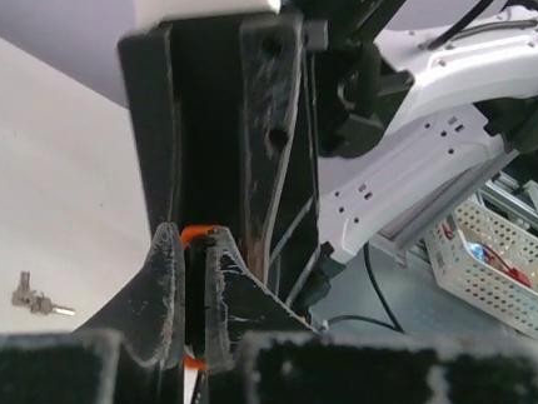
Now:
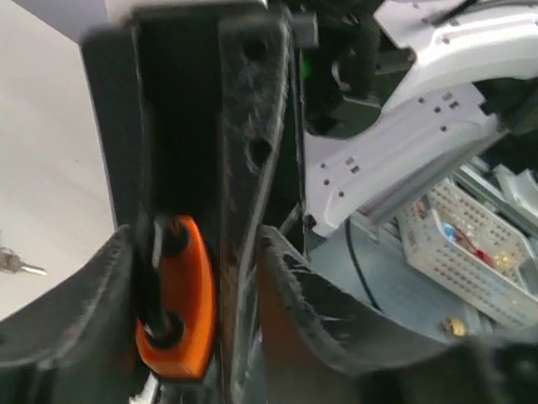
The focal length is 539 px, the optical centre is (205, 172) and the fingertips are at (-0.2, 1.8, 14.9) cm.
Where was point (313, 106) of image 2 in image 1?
[321, 123]
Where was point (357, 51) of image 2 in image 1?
[359, 73]
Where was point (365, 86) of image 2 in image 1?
[369, 107]
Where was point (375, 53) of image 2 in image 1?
[377, 74]
